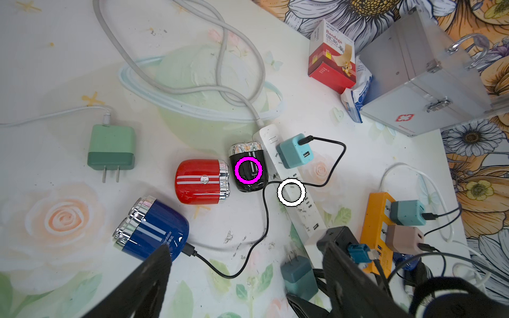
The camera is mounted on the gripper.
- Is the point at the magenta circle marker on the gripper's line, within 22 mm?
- No.
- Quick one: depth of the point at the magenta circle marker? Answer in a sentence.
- The range from the camera to the point at the magenta circle marker is 259 mm.
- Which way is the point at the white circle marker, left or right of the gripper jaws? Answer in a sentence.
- Compared with the jaws, the point at the white circle marker is off to the right.
